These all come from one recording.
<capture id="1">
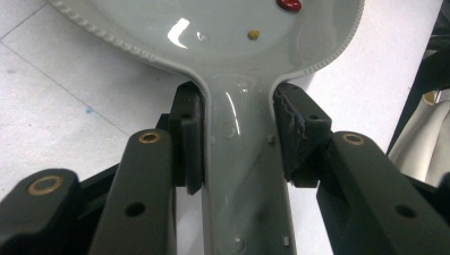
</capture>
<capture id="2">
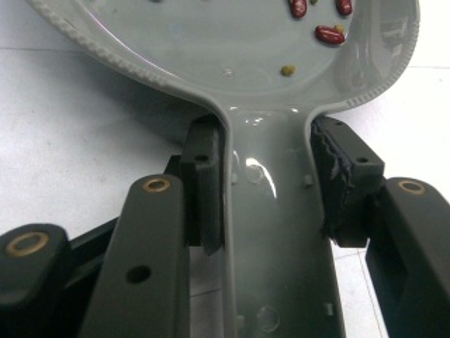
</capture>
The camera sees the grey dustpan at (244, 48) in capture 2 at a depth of 130 mm.
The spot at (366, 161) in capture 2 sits 79 mm from the camera.
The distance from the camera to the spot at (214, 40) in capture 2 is 126 mm.
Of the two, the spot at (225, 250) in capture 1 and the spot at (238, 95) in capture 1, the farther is the spot at (238, 95) in capture 1.
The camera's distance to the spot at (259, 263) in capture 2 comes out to 83 mm.
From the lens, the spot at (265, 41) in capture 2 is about 134 mm away.
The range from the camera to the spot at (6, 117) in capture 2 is 103 mm.
